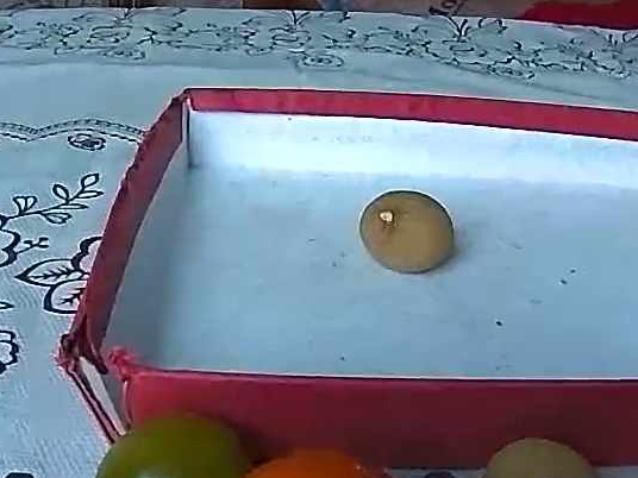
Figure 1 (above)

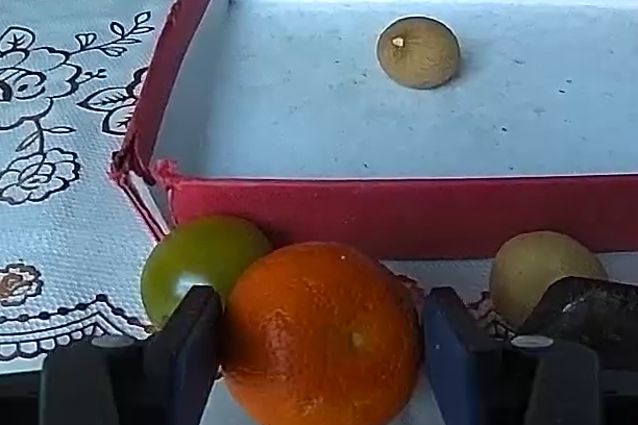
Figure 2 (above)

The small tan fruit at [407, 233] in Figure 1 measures 3.4 cm across.
